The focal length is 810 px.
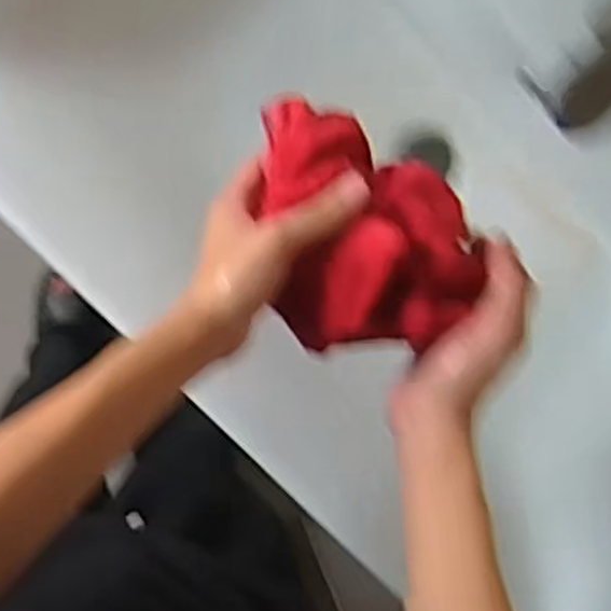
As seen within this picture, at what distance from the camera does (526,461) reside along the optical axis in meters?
0.801

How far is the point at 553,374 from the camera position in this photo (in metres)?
0.793

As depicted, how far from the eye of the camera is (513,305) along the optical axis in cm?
51.9

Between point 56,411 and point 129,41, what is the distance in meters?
0.396

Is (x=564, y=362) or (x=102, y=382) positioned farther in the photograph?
(x=564, y=362)

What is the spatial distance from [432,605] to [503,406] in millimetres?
355

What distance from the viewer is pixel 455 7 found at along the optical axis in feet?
2.358

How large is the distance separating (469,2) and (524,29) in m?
0.051

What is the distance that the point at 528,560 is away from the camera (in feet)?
2.581

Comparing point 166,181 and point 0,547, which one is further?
point 166,181

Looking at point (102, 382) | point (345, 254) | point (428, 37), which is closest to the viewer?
point (102, 382)

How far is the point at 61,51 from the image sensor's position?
677mm

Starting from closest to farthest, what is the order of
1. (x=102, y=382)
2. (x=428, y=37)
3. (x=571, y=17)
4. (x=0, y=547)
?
(x=0, y=547), (x=102, y=382), (x=571, y=17), (x=428, y=37)

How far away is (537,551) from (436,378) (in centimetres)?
35.8

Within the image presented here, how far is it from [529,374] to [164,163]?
401 millimetres

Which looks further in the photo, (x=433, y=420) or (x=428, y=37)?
(x=428, y=37)

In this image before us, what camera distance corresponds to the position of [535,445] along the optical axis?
0.797m

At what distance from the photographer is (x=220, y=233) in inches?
19.69

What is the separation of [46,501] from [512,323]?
301mm

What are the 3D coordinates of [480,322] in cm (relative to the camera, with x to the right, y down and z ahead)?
(10.5, 1.2, 51.0)

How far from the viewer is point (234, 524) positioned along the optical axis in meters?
0.690

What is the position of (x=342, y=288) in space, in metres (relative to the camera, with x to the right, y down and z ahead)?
(0.021, -0.010, 0.496)

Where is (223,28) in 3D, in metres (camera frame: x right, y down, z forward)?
(-0.073, -0.241, 0.718)
